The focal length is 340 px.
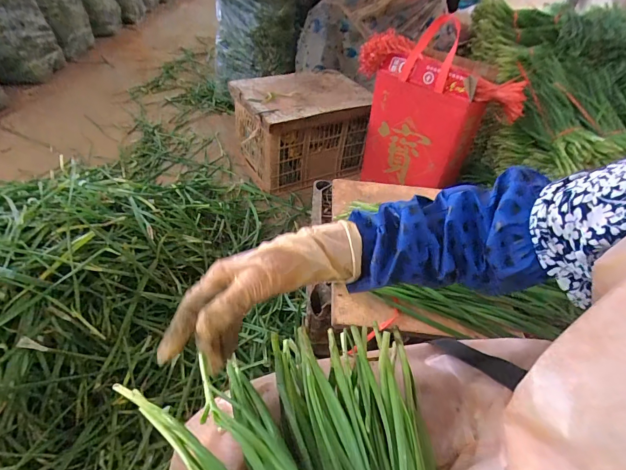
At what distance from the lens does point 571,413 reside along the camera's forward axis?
18.3 centimetres

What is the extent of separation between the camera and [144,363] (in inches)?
25.84

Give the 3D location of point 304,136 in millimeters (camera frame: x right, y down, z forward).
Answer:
(-28, -315, 1092)

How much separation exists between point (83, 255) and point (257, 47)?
1.126 metres

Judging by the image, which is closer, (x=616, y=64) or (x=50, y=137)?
(x=616, y=64)

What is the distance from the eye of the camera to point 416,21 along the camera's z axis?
4.131ft

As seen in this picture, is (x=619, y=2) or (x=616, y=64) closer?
(x=616, y=64)

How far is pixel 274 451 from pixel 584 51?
145.4cm

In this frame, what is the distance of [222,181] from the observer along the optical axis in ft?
3.903

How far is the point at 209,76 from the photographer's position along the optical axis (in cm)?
205.4

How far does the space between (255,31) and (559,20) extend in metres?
1.176

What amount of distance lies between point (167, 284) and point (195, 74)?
1732 millimetres

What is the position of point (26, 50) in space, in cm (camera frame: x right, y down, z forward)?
(-135.5, -87.5, 159.4)

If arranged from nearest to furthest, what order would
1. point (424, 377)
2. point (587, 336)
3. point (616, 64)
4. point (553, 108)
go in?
1. point (587, 336)
2. point (424, 377)
3. point (553, 108)
4. point (616, 64)

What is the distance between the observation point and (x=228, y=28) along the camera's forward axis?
1434 millimetres

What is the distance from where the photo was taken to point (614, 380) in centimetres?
16.7

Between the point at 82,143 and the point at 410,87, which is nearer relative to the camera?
the point at 410,87

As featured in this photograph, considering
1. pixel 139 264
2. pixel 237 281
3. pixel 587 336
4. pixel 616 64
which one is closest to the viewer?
pixel 587 336

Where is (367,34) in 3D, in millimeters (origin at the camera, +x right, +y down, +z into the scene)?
(203, -752, 1271)

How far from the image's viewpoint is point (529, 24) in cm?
130.1

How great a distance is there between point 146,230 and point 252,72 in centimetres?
107.5

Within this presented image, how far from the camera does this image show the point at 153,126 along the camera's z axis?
1474mm

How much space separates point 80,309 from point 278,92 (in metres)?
0.847
